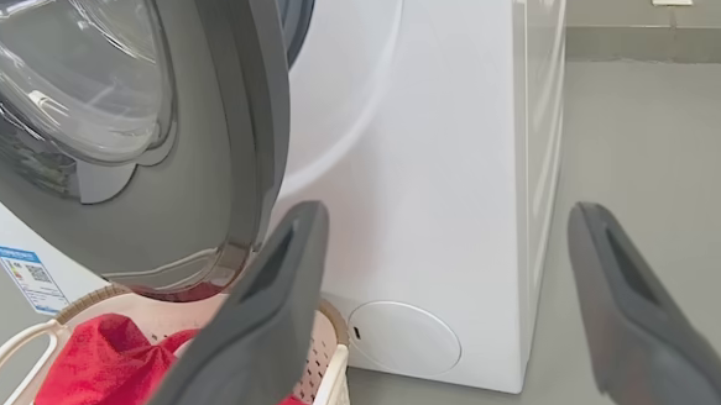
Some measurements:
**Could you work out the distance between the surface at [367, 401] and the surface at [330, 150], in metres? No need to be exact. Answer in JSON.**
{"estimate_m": 0.26}

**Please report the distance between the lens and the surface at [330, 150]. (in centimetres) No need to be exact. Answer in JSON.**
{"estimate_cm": 44}

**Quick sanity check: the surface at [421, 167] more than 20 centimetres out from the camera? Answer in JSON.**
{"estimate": true}

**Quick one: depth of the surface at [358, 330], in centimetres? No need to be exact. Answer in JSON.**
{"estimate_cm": 55}

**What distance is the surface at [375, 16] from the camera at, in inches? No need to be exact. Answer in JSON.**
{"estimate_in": 14}

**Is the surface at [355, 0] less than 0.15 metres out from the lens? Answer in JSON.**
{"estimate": false}

